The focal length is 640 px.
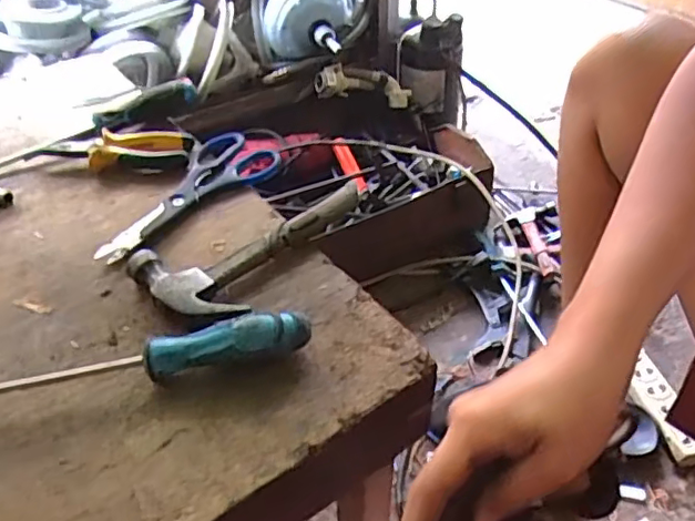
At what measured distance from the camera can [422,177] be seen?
103.5 cm

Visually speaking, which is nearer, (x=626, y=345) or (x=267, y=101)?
(x=626, y=345)

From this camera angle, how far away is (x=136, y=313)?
0.495m

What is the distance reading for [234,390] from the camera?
44.5cm

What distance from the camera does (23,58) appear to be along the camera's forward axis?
0.905 metres

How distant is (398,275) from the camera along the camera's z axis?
0.943 meters

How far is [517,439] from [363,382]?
0.144 meters

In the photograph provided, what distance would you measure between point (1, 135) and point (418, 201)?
53.9 cm

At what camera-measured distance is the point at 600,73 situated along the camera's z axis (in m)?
0.504

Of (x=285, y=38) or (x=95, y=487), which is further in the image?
(x=285, y=38)

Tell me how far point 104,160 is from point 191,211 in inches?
4.55

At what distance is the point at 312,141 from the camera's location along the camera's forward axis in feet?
3.260

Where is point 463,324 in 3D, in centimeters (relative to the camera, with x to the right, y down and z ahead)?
(16.4, 8.9, 90.3)

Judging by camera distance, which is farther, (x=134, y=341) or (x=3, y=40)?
(x=3, y=40)

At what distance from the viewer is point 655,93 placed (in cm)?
48.7

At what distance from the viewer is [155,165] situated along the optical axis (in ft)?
2.071

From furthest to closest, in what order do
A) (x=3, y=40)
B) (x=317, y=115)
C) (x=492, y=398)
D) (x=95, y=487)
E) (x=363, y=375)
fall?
(x=317, y=115) > (x=3, y=40) > (x=363, y=375) > (x=95, y=487) > (x=492, y=398)

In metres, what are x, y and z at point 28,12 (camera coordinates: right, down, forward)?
(-0.443, -0.345, 0.879)

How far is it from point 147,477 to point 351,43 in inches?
32.43

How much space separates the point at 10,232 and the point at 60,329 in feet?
0.467

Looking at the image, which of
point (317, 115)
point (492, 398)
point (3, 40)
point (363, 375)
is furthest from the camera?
point (317, 115)

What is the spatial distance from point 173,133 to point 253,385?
32.5cm

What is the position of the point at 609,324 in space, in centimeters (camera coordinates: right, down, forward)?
(14.1, 3.4, 34.3)
